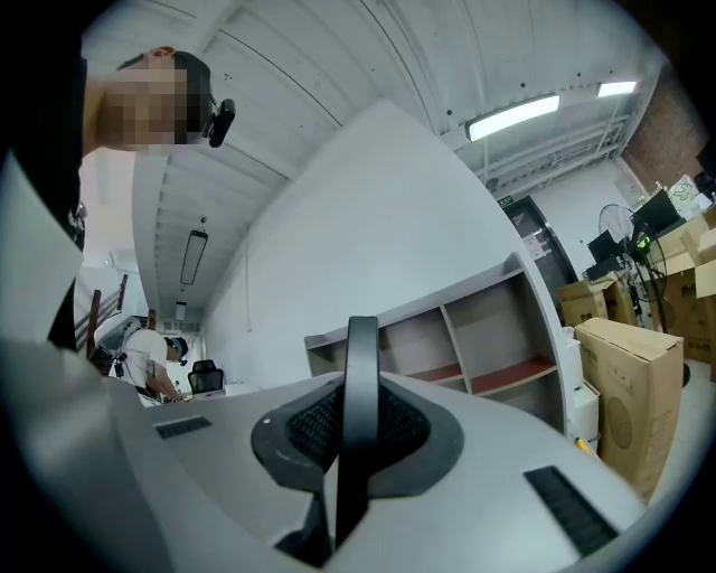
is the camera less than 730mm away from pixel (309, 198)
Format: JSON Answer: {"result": false}
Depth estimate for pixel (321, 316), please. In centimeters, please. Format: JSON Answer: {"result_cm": 89.9}
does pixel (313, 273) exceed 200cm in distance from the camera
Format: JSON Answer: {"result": false}
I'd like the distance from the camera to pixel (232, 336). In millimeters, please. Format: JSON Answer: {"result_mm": 1725}
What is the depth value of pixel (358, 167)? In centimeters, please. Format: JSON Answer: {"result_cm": 92.8}
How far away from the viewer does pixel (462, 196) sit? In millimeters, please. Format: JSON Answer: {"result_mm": 575}
